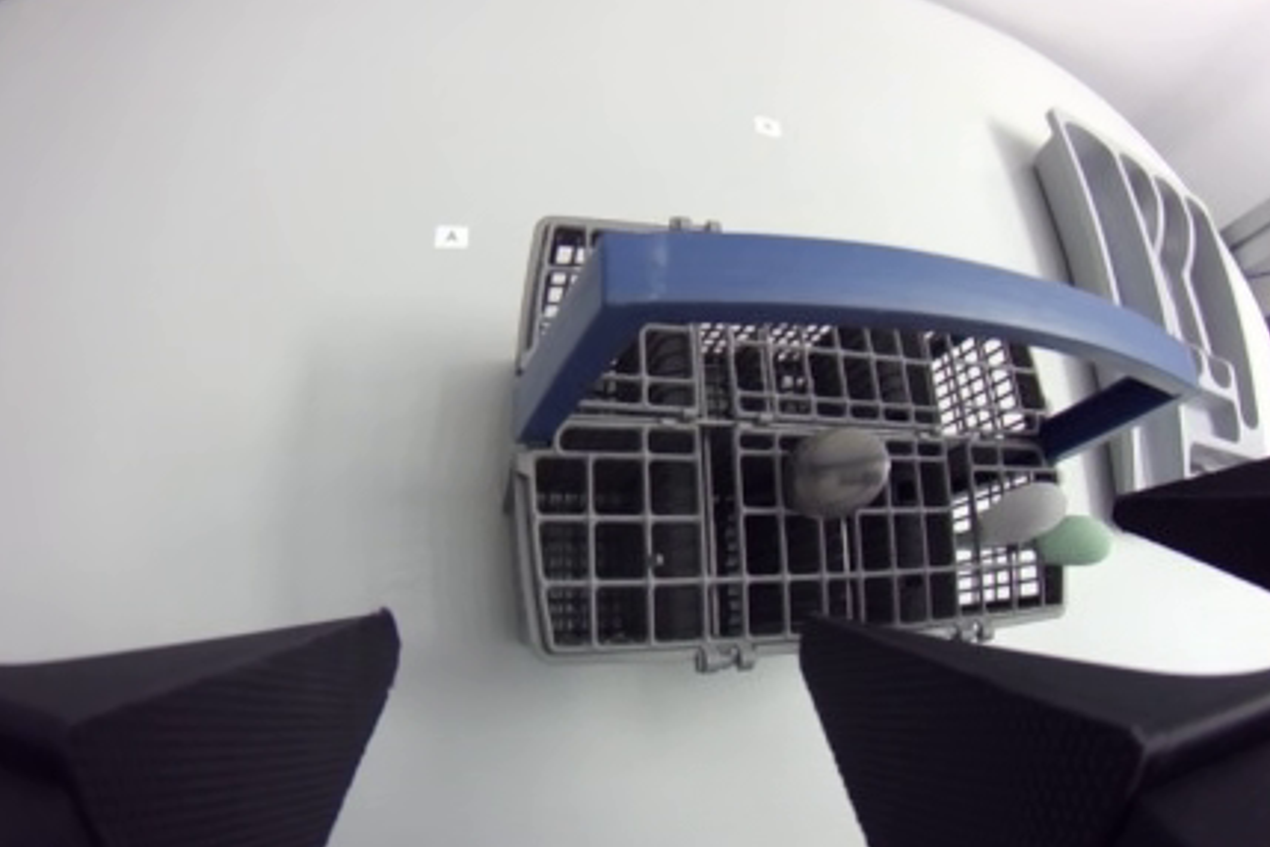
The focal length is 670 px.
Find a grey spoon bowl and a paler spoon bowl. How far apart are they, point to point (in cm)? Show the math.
Grey spoon bowl: at (842, 469), depth: about 19.6 cm
Paler spoon bowl: at (1043, 519), depth: about 19.9 cm
Offset in the image plane: about 8.4 cm
Depth offset = 19.9 - 19.6 = 0.3 cm
Distance = sqrt(offset in the image plane^2 + depth offset^2) = sqrt(8.4^2 + 0.3^2) = 8.4 cm
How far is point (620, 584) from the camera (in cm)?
19.4
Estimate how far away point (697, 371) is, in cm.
21.6
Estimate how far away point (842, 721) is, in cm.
9.4
